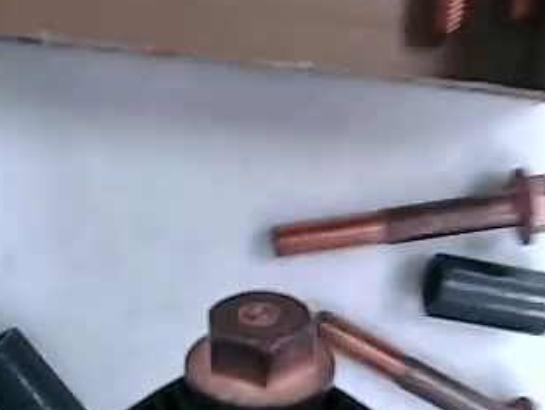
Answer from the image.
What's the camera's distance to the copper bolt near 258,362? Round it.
approx. 12 cm
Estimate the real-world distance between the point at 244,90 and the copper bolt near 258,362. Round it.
approx. 12 cm
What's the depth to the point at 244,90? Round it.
approx. 22 cm
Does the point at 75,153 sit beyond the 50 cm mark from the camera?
nope
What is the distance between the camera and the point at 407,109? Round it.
approx. 22 cm
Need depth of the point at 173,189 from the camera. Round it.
approx. 22 cm
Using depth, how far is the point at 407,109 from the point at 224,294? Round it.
approx. 7 cm
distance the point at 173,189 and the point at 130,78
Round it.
approx. 3 cm
